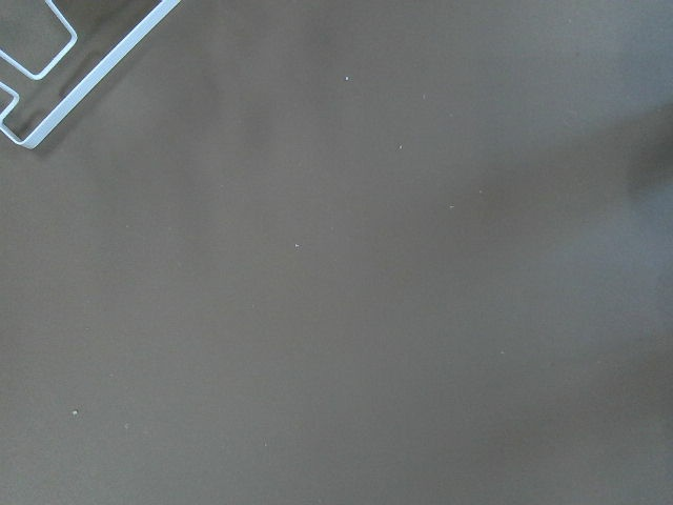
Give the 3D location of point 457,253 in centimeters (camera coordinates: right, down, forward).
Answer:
(9.3, -0.2, 37.7)

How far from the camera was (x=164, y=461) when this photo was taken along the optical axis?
36.3 cm

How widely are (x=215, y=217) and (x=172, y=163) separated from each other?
5.1 centimetres

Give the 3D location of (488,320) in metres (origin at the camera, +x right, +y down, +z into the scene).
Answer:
(0.117, 0.050, 0.378)

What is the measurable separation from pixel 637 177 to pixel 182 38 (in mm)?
368

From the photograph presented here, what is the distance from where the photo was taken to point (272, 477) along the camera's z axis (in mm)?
367

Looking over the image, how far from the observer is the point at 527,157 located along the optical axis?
1.249 ft

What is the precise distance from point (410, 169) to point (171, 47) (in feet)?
0.662

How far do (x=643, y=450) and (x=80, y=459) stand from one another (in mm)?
431

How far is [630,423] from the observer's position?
38.3 centimetres

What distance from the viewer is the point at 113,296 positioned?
0.362 metres

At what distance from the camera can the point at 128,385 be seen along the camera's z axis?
0.362m

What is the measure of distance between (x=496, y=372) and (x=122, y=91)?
35.5 cm

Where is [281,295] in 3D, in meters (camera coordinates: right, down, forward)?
(-0.042, 0.030, 0.369)

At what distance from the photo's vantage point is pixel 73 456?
36.0 centimetres

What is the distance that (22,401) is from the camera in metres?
0.358

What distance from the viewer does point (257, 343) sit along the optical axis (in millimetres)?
368

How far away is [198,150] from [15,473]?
274mm
